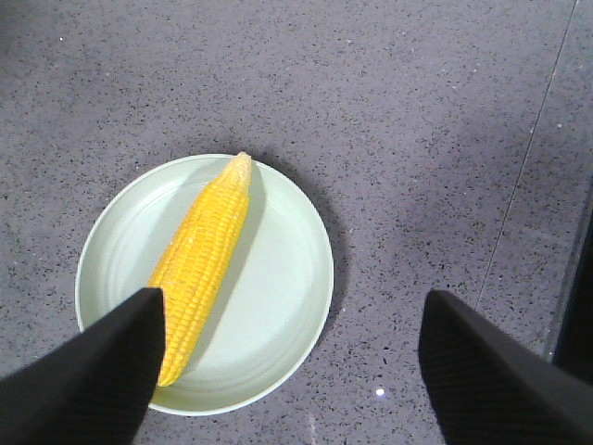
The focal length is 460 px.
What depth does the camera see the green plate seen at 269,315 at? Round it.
14 in

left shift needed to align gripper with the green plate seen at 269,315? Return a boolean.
true

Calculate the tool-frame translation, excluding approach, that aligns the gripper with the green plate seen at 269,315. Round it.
left by 1 in, down by 5 in

